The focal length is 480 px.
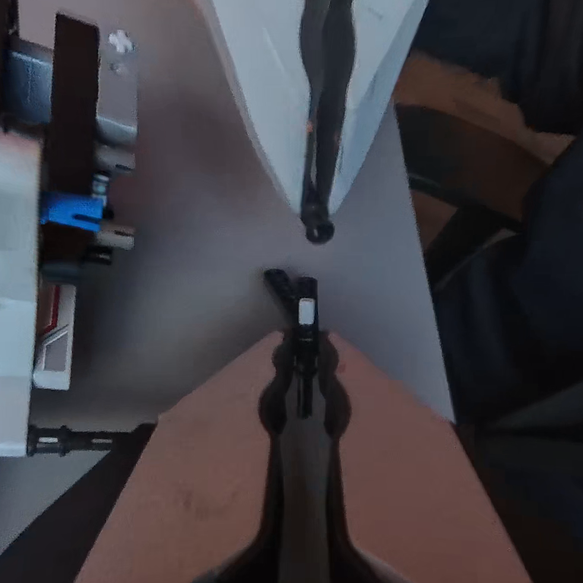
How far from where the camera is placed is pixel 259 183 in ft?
0.676

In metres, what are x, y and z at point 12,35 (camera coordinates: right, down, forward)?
(-0.056, -0.049, 0.110)

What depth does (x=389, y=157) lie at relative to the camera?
257mm

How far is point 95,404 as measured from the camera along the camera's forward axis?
0.443 ft

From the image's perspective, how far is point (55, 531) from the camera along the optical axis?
0.069 meters

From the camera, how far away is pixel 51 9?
7.76 inches

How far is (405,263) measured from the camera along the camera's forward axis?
0.225 meters

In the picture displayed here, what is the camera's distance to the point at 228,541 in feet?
0.218

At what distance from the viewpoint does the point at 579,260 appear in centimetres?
23.2

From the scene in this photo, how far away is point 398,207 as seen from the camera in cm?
24.2
